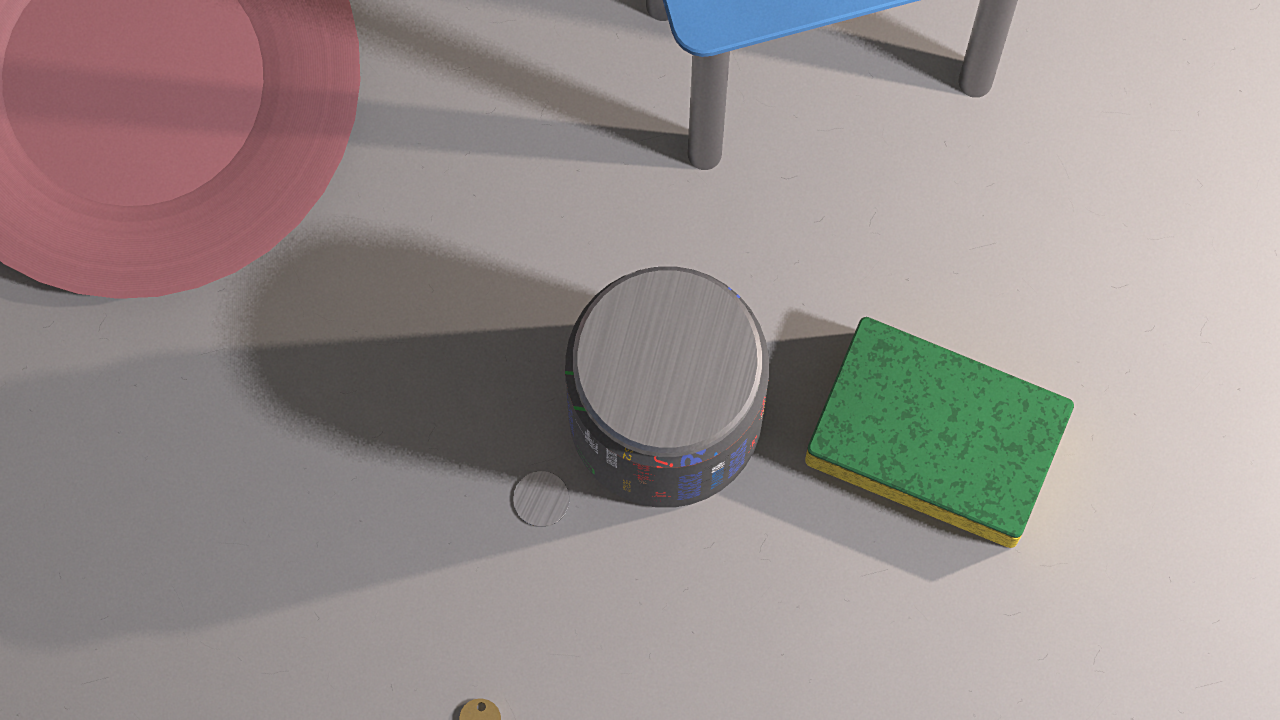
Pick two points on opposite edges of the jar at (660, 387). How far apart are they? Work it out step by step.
Real size ≈ 8.4 cm
Edge pixels: (566, 387), (766, 387)
Size in pixels = 766 − 566 = 200 px
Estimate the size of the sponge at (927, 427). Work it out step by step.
Real size ≈ 9.9 cm
Edge pixels: (832, 389), (1045, 475)
Size in pixels = √((1045 − 832)² + (475 − 389)²) = 230 px
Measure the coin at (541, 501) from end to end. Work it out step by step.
Real size ≈ 2.4 cm
Edge pixels: (541, 471), (541, 526)
Size in pixels = 526 − 471 = 55 px
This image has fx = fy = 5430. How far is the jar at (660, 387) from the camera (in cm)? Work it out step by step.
Depth = focal length × real size / size in pixels = 5430 × 8.4 / 200 = 228.1 cm
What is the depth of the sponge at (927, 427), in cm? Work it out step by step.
Depth = focal length × real size / size in pixels = 5430 × 9.9 / 230 = 233.7 cm
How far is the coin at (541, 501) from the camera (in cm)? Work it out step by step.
Depth = focal length × real size / size in pixels = 5430 × 2.4 / 55 = 236.9 cm
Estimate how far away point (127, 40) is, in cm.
241.9
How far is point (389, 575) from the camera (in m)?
2.38
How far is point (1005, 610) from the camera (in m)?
2.38
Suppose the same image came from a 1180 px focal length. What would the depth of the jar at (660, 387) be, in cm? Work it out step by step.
Depth = focal length × real size / size in pixels = 1180 × 8.4 / 200 = 49.6 cm
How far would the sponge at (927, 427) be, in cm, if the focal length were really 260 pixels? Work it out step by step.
Depth = focal length × real size / size in pixels = 260 × 9.9 / 230 = 11.2 cm
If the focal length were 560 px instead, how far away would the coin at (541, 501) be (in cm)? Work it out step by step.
Depth = focal length × real size / size in pixels = 560 × 2.4 / 55 = 24.4 cm
